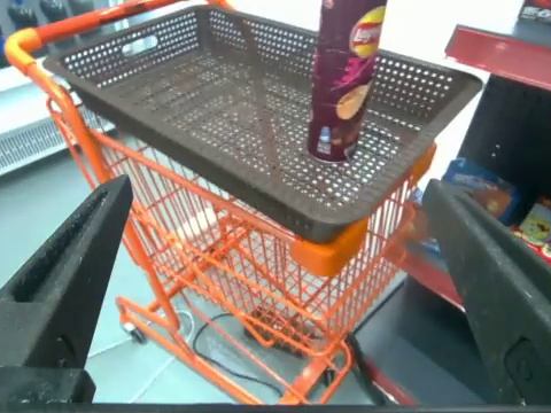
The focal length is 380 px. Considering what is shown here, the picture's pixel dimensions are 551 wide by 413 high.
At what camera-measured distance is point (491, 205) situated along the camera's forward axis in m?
0.768

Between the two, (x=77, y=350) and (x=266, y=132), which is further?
(x=266, y=132)

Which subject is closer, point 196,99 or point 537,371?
point 537,371

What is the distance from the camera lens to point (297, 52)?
62.7 cm

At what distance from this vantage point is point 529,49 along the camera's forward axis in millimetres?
451

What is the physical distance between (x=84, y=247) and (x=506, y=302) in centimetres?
10.1

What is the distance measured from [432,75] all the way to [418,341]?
2.561ft

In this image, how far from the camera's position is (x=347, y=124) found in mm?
452

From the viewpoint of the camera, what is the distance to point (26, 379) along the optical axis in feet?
0.195

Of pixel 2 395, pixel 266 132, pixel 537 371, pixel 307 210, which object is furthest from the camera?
pixel 266 132

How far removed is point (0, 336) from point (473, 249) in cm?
11.1

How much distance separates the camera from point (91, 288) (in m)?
0.092

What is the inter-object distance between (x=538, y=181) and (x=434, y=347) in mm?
510

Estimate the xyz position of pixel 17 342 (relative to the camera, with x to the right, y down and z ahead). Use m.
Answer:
(-0.048, 0.025, 0.065)

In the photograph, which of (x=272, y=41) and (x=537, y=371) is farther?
(x=272, y=41)

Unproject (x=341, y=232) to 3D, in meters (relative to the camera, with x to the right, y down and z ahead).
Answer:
(0.061, 0.024, 0.353)

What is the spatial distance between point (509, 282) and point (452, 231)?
2.7 cm

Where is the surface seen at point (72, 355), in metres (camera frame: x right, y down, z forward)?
(-0.046, 0.034, 0.082)

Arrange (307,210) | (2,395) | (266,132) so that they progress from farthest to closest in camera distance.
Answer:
(266,132) → (307,210) → (2,395)

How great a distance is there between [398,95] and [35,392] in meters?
0.578

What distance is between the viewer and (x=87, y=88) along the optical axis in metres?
0.509

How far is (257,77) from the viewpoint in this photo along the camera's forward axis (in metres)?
0.632

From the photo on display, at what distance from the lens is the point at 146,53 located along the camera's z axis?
648 mm
